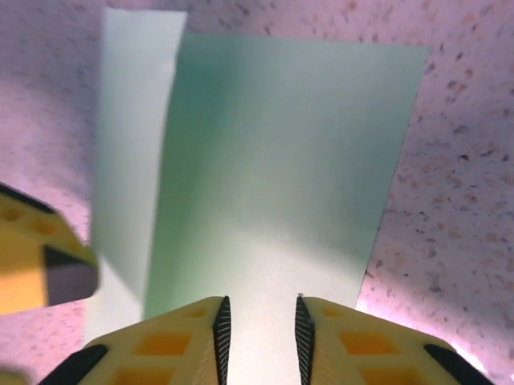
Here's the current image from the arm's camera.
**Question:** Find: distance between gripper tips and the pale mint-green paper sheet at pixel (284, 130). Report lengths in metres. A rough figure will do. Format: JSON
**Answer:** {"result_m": 0.07}

